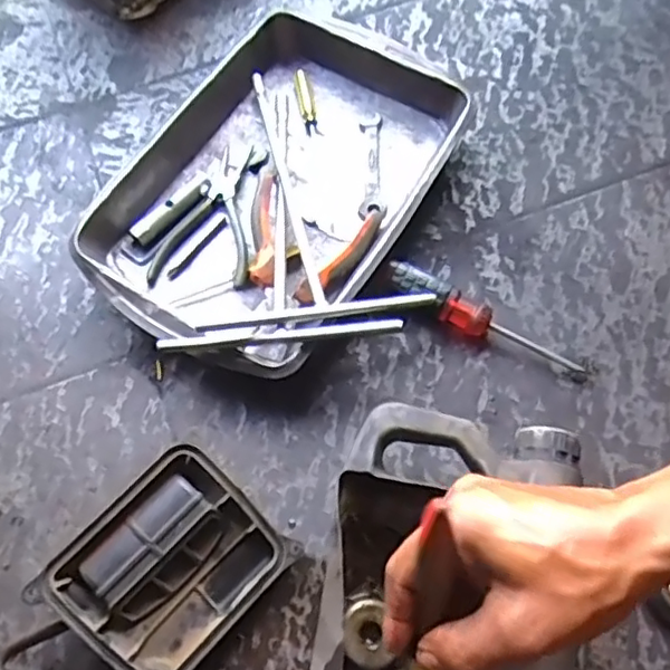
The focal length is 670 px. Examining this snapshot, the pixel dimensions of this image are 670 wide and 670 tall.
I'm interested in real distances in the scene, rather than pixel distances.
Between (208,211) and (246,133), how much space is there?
9.9 centimetres

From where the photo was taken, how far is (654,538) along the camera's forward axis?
0.287 meters

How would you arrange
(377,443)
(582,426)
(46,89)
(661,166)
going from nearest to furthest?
(377,443) → (582,426) → (661,166) → (46,89)

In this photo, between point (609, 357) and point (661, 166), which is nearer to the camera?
point (609, 357)

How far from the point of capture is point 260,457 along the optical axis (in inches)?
21.56

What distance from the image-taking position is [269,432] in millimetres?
555

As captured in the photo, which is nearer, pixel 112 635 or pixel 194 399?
pixel 112 635

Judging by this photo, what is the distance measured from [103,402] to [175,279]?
12.6cm

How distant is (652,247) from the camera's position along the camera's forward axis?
0.599 metres

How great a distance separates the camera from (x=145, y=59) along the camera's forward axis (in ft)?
2.360

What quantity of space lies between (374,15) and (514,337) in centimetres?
39.7

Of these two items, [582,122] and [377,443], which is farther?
[582,122]

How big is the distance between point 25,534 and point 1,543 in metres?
0.019

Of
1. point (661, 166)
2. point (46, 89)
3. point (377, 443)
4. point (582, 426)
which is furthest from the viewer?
point (46, 89)

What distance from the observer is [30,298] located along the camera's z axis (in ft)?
2.014

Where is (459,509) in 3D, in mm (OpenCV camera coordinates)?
(57, 79, 306)

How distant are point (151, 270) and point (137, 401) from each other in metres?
0.121

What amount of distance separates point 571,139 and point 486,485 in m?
0.437

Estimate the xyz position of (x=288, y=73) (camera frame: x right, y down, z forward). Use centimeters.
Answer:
(-4.7, -26.6, 68.3)

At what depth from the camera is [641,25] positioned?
0.685m

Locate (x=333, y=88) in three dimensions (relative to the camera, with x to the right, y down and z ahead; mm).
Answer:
(-2, -250, 684)

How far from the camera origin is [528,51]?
2.232ft

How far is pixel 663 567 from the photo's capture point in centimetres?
28.6
